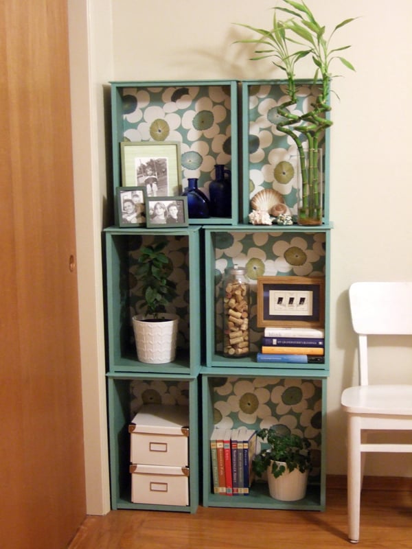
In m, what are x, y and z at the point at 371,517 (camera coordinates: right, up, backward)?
(0.64, -0.94, -2.76)

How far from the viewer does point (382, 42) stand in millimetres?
2820

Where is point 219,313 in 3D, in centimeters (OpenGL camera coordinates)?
(6, -16, -304)

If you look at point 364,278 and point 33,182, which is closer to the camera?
point 33,182

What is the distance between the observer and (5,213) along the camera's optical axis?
199 cm

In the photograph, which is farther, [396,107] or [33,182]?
[396,107]

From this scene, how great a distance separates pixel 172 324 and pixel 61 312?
513 mm

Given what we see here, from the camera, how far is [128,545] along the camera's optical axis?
256 centimetres

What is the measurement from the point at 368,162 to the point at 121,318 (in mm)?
1186

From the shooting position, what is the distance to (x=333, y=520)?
2.74 m

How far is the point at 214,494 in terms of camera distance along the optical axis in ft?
9.60

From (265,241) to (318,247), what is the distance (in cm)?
22

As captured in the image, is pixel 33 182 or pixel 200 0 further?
pixel 200 0

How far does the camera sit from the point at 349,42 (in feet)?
9.29

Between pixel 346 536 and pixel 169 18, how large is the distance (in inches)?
83.6

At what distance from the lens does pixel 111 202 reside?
2.90 metres

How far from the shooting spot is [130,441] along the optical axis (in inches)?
112

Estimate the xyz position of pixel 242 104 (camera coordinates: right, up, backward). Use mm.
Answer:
(144, 680, -2863)

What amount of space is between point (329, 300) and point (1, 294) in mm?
1347

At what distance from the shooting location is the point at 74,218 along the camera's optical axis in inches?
104

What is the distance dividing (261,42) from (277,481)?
1.72 meters
